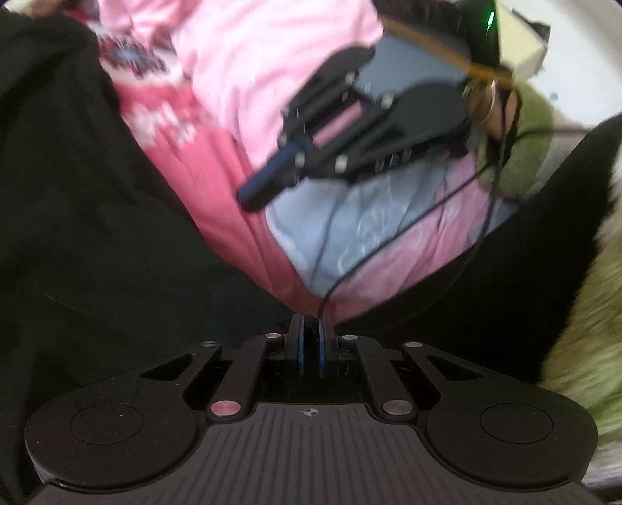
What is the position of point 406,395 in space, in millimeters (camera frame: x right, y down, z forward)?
(24, 35, 64)

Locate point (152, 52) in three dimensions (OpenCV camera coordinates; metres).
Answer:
(-0.247, -0.316, 0.320)

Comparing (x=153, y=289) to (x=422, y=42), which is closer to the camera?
(x=422, y=42)

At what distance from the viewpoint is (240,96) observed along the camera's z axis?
0.276m

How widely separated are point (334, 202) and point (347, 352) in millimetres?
189

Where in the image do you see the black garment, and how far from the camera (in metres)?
[78,233], 0.142 metres

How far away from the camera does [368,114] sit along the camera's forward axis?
0.154 metres

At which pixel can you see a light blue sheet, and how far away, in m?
(350, 225), 0.277 m

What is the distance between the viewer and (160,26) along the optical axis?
277 millimetres

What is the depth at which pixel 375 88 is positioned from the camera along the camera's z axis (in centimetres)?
16.2

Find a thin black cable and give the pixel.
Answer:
(398, 235)

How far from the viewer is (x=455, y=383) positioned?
0.065m

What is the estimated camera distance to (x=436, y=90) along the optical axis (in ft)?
0.452

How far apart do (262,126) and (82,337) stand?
0.832 feet

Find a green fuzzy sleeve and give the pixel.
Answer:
(521, 155)

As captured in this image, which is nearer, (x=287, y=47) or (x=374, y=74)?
(x=374, y=74)

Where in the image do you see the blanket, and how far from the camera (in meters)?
(233,58), 0.269 meters

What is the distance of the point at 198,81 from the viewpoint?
0.292 m

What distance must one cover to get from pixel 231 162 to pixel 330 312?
20.0 cm

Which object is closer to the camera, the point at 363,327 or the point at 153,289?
the point at 153,289

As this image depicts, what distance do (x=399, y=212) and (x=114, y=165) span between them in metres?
0.256

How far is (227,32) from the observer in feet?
0.859
